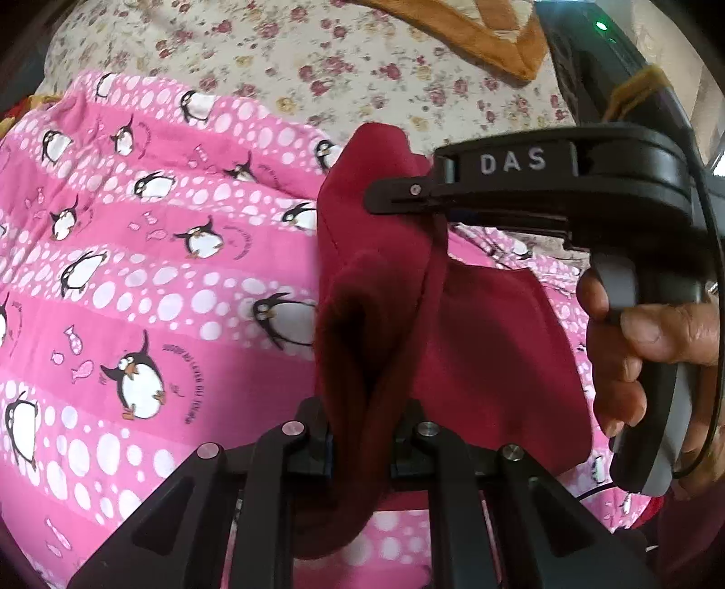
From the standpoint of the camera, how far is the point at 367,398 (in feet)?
0.291

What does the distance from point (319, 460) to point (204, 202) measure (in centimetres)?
28.6

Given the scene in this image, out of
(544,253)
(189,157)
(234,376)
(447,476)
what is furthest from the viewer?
(544,253)

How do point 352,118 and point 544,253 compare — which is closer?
point 352,118

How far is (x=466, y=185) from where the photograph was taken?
0.069m

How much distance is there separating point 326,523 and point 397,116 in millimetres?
396

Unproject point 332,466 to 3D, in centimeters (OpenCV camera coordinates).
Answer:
(-0.9, 4.6, 6.9)

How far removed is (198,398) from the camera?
138 millimetres

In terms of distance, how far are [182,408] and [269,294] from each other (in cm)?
10.9

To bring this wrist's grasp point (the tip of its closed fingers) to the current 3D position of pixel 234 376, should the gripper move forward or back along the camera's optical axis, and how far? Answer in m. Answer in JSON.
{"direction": "forward", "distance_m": 0.027}

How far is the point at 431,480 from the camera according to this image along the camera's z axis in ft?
0.213

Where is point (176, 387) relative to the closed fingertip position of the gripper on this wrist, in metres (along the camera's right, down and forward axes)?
(-0.112, 0.015, 0.005)

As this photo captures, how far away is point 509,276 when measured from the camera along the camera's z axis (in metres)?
0.299

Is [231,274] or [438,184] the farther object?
[231,274]

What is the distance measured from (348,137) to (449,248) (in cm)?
19.4

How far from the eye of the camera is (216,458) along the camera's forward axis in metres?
0.060

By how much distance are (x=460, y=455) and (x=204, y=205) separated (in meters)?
0.303

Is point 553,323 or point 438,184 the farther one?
point 553,323

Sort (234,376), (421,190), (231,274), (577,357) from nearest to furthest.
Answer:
(421,190) → (234,376) → (231,274) → (577,357)

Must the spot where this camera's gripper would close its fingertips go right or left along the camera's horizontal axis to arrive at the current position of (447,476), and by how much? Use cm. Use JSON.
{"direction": "right", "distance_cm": 2.1}

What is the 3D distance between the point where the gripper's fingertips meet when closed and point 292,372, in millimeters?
67

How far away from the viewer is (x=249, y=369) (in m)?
0.165

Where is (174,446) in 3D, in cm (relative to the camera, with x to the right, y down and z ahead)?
(-10.5, 8.0, 11.4)

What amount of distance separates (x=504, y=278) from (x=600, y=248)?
0.236 m

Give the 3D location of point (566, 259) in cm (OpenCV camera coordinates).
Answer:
(39.3, -8.6, 43.1)

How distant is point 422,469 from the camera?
6.7 cm

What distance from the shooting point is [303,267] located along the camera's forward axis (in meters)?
0.245
